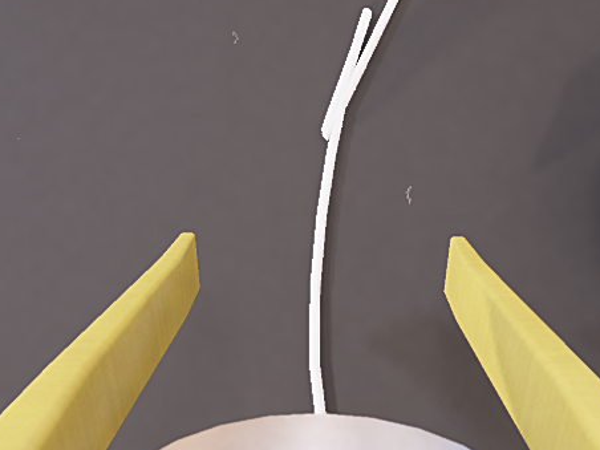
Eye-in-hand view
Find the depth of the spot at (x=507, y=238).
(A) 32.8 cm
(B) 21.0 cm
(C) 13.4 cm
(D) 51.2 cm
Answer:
B
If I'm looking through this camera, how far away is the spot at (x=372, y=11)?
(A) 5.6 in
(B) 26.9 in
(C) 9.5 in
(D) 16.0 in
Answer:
C
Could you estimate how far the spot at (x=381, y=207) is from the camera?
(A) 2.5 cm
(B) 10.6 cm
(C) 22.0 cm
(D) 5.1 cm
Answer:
C
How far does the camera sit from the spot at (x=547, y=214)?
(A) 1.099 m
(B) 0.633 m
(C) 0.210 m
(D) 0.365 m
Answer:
C
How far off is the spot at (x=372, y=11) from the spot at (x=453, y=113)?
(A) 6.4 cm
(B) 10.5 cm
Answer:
A
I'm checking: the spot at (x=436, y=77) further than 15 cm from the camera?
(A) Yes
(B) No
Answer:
A
